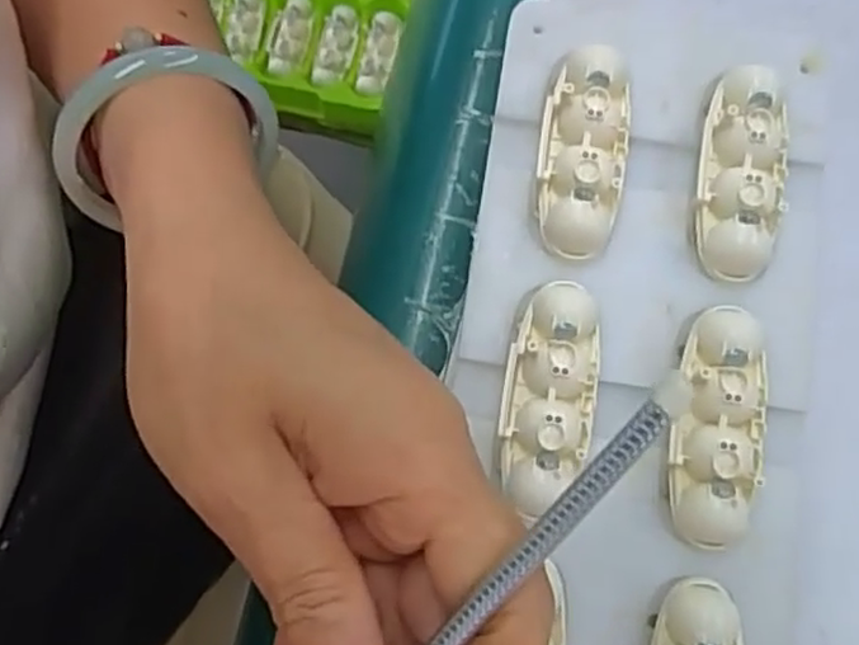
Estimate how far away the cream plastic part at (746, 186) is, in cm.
24.6
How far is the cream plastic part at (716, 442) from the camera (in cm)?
23.0
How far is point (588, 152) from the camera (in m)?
0.239
